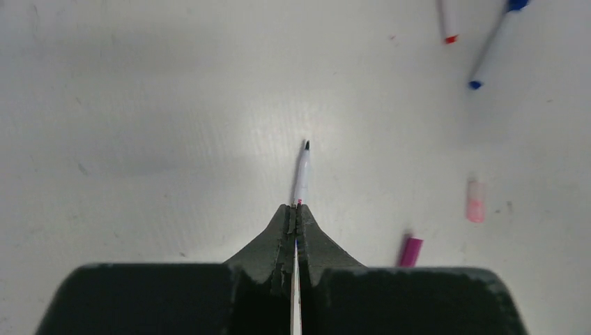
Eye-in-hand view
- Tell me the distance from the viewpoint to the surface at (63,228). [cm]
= 19.6
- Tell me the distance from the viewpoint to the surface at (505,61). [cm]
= 26.7
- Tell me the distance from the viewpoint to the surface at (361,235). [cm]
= 26.0
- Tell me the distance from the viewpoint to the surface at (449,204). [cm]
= 28.0
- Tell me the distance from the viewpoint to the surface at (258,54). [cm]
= 20.9
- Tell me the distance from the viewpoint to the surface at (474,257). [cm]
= 30.3
